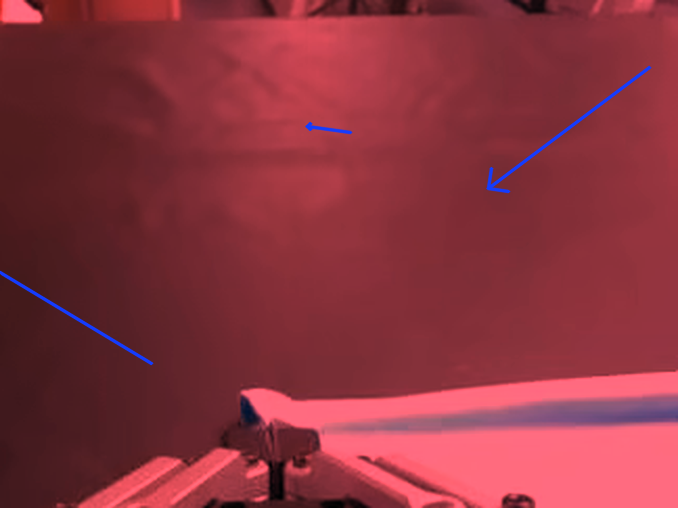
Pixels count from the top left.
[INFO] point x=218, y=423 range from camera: 23.3 centimeters.
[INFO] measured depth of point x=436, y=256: 31.6 centimeters.
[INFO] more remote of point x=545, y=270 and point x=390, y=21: Point x=390, y=21.
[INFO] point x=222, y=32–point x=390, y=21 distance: 12.6 centimeters.
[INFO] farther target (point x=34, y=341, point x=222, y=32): Point x=222, y=32.
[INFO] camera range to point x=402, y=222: 33.3 centimeters.
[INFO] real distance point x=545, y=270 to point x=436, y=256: 4.7 centimeters.
